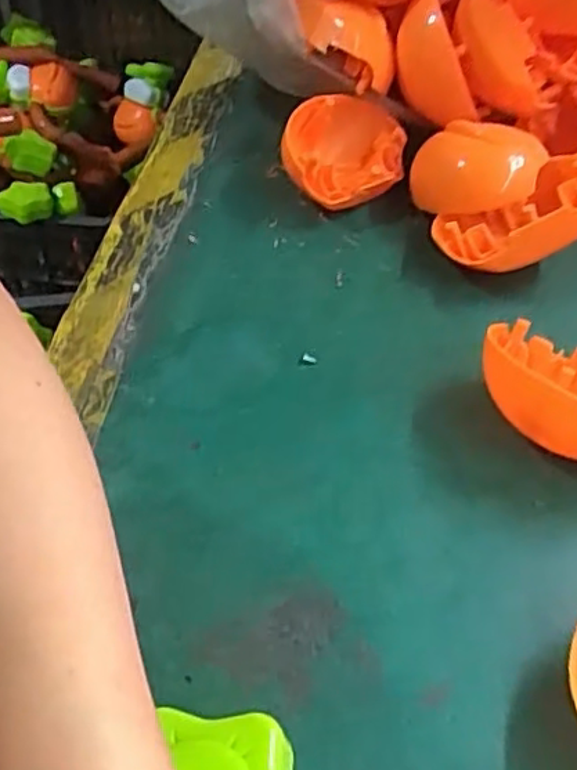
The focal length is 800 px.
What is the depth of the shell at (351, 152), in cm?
51.9
